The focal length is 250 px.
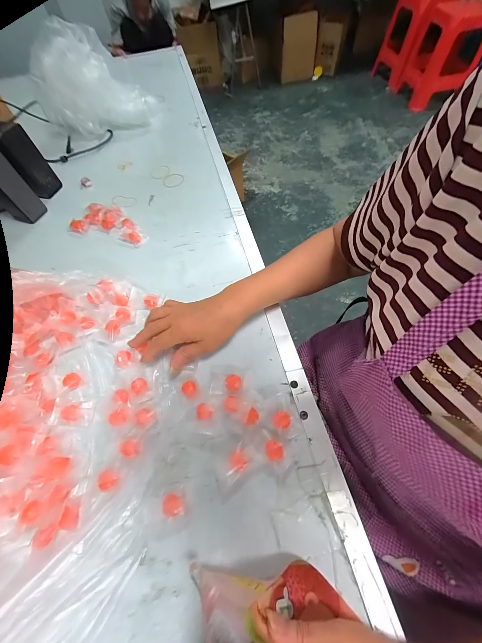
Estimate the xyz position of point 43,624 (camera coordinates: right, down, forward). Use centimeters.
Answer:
(-17.0, 26.1, 21.9)

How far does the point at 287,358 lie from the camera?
0.368 metres

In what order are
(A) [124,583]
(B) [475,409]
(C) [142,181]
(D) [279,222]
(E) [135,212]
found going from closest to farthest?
(B) [475,409]
(A) [124,583]
(E) [135,212]
(C) [142,181]
(D) [279,222]

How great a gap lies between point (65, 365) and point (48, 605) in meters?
0.252

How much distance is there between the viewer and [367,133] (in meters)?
2.048

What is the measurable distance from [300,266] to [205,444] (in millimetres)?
261

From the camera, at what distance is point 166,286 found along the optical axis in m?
0.433

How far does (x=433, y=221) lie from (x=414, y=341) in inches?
3.51

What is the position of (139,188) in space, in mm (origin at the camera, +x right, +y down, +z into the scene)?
(-234, -309, 588)

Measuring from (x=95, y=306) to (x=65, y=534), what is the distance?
0.285 meters

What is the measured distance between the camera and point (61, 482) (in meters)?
0.286

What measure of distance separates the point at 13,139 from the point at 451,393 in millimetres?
764

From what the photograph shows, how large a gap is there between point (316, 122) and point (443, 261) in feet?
9.066

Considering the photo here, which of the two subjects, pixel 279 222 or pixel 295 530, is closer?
pixel 295 530

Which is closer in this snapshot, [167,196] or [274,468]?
[274,468]

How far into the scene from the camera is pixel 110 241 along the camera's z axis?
19.31 inches

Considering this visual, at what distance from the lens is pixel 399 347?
210mm

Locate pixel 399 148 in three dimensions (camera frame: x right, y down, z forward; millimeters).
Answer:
(1110, -1206, 1775)

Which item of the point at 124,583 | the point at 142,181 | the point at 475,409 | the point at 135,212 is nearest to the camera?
the point at 475,409

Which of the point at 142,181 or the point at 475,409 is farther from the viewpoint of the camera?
the point at 142,181

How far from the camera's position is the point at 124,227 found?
48.5cm

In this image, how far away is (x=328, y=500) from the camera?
0.883 feet

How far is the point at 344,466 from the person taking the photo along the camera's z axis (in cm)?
32.9
